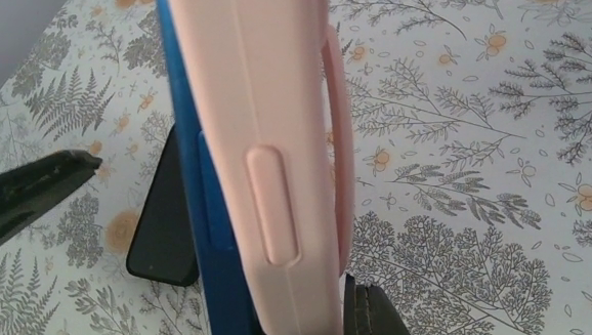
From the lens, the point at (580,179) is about 275 millimeters away.
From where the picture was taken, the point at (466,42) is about 348 millimeters away.
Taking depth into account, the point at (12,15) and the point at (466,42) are 633 millimeters apart.
